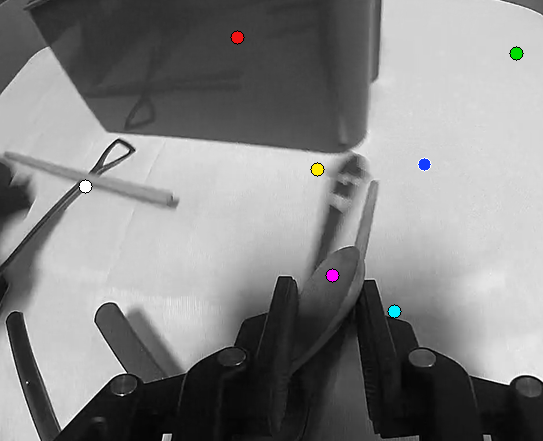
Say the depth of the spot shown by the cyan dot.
About 4.9 inches from the camera.
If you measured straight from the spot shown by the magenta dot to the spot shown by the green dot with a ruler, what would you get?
Estimated: 8.3 inches.
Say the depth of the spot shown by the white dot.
Close to 7.7 inches.
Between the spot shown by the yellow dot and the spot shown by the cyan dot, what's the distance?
I get 3.0 inches.
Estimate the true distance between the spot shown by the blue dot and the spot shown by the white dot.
Roughly 7.4 inches in a straight line.
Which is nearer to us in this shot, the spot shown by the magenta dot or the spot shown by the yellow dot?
The spot shown by the magenta dot is closest.
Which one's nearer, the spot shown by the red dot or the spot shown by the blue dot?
The spot shown by the red dot, it seems.
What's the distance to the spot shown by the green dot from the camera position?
It's 7.3 inches away.
